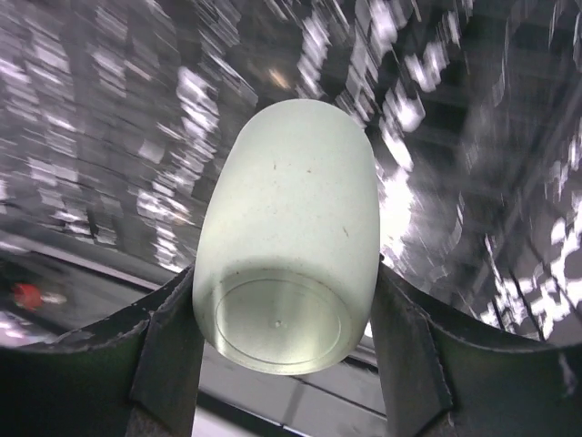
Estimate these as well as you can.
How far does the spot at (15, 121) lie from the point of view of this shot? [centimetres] 38.8 centimetres
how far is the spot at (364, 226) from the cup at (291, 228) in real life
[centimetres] 2.7 centimetres
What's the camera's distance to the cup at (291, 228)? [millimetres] 103 millimetres
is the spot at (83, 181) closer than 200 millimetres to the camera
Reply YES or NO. NO
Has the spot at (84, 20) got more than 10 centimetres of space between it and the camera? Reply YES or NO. YES
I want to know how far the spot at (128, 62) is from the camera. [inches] 12.6 inches
